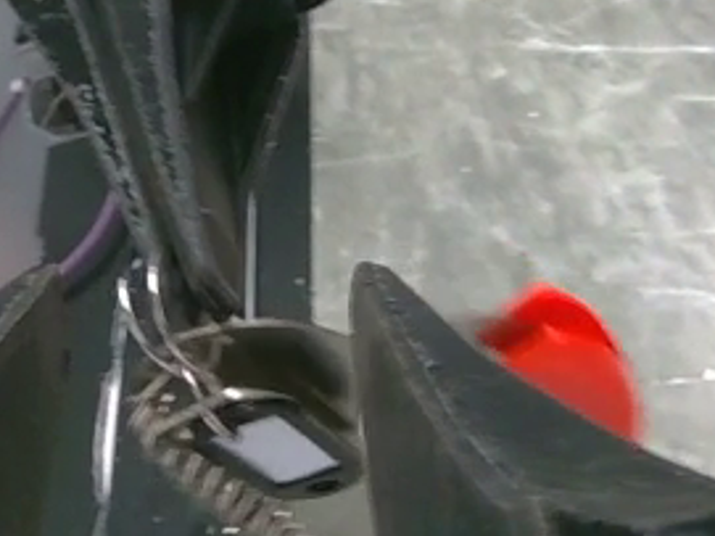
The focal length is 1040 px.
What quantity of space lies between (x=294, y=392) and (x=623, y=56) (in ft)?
1.313

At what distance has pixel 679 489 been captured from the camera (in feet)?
0.247

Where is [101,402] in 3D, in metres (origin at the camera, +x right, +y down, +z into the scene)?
(-0.127, 0.066, 0.513)

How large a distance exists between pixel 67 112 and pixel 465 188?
0.260m

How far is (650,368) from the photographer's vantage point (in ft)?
1.489

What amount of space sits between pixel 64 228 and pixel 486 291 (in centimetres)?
24.2

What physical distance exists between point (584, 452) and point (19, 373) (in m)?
0.063

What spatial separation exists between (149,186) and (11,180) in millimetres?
467

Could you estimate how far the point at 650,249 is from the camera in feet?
1.572

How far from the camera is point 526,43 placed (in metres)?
0.555

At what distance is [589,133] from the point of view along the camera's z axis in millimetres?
518

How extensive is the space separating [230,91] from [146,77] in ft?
0.120

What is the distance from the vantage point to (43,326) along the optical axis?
0.126 m

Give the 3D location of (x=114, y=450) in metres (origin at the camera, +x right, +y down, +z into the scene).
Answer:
(-0.117, 0.087, 0.499)

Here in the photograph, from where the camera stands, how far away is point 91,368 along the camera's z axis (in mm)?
525

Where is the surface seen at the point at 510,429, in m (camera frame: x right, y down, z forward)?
(0.012, 0.013, 0.090)

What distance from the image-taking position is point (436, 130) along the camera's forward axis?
54.4 cm

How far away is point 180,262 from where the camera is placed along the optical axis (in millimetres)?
180
